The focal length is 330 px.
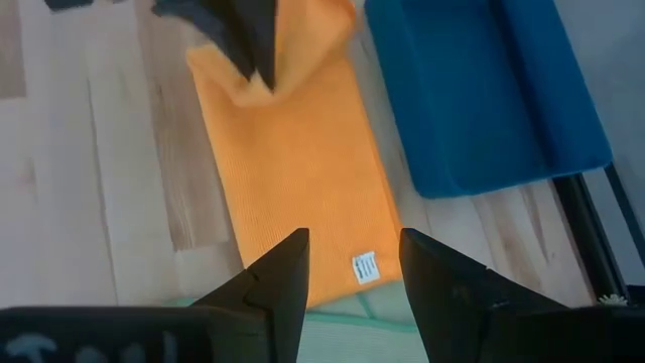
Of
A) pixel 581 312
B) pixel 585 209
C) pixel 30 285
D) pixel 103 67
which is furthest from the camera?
pixel 585 209

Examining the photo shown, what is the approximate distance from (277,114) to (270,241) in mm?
111

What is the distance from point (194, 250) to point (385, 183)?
0.567 ft

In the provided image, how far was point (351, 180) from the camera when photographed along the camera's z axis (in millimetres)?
290

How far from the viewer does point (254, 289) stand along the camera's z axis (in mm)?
64

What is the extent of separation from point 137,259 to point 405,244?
23.0 cm

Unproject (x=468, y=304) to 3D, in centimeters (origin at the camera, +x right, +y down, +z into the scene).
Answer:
(2.8, 2.4, 6.4)

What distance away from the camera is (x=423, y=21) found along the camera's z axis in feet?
1.225

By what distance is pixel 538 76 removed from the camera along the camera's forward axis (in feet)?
1.192

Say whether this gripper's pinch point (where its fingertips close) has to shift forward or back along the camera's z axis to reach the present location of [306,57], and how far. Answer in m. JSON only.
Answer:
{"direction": "forward", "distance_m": 0.114}

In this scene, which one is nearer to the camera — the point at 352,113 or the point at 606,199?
the point at 352,113

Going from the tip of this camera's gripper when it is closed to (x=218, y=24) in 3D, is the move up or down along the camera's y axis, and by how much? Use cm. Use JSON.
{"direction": "up", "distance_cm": 10.8}

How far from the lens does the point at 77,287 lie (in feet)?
0.771

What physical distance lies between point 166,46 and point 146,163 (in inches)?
4.37

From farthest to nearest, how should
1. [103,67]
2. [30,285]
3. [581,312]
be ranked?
[103,67], [30,285], [581,312]

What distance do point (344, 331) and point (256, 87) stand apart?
202 millimetres

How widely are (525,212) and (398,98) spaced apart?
0.610 ft

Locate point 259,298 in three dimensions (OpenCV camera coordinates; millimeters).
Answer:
(-12, 22, 61)

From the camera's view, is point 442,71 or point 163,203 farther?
point 442,71

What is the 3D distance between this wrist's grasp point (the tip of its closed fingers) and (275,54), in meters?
0.146

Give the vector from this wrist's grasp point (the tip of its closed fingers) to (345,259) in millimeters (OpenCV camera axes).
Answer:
(5, 44, 158)

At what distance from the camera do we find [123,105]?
10.72 inches

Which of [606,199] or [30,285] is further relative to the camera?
[606,199]

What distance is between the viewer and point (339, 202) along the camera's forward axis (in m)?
0.281

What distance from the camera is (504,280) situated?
2.69 inches

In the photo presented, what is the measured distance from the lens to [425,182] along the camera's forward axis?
11.78 inches

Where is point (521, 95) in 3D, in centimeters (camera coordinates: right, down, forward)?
(23.2, -10.5, 38.3)
